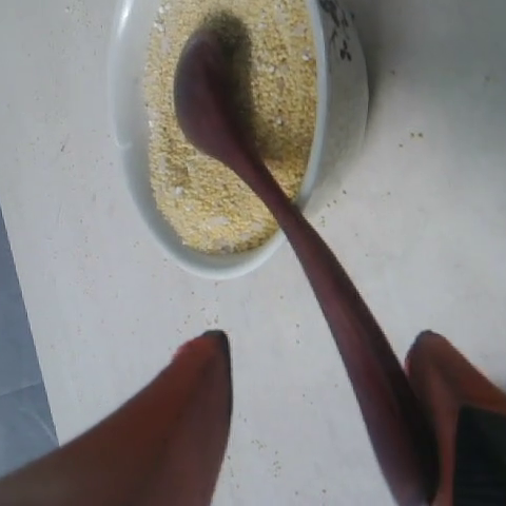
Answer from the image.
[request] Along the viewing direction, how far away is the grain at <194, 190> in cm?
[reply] 19.6 cm.
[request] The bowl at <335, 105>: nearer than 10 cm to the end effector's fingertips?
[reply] Yes.
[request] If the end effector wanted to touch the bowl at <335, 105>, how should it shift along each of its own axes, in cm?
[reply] 0.3 cm right, then 5.4 cm up, then 4.5 cm forward.
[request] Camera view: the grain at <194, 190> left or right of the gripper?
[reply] Left.
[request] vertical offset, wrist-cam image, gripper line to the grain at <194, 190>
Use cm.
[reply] 1.7 cm up.
